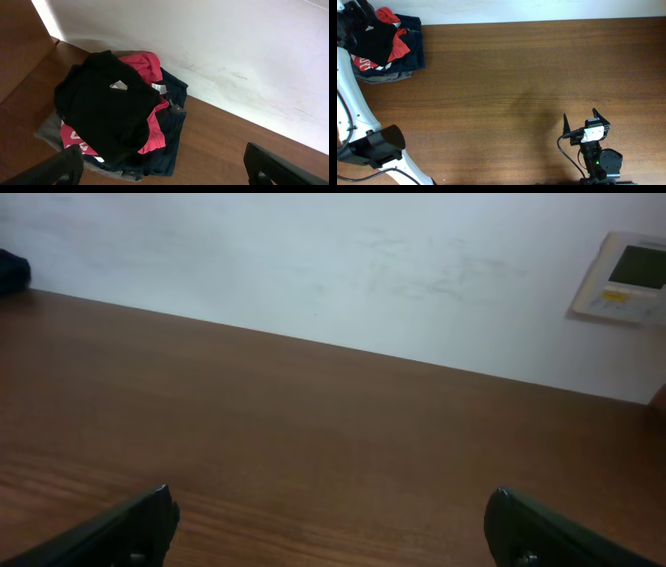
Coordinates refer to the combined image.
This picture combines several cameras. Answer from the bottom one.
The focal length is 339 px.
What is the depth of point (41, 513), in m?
0.26
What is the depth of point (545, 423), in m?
0.50
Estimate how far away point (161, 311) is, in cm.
64.1
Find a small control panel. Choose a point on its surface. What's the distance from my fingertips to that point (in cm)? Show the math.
Where the fingertips would meet: pixel (329, 502), depth: about 9.5 cm
Small control panel: pixel (622, 277), depth: about 51.9 cm
Forward = object depth - fingertip depth = 51.9 - 9.5 = 42.4 cm
Right of the fingertips: about 45.5 cm
Down from the fingertips: about -19.2 cm
Straight-line distance = sqrt(forward^2 + right^2 + down^2) = sqrt(42.4^2 + 45.5^2 + (-19.2)^2) = 65.1 cm
